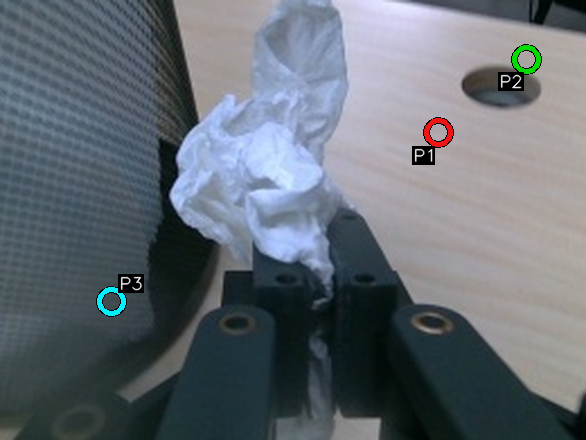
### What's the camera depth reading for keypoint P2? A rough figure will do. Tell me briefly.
Close to 0.37 m.

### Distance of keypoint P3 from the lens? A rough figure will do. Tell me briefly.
Maybe 0.20 m.

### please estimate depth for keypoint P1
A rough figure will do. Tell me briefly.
The camera is 0.33 m from keypoint P1.

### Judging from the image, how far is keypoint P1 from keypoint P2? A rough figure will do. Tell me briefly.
It's about 0.11 m.

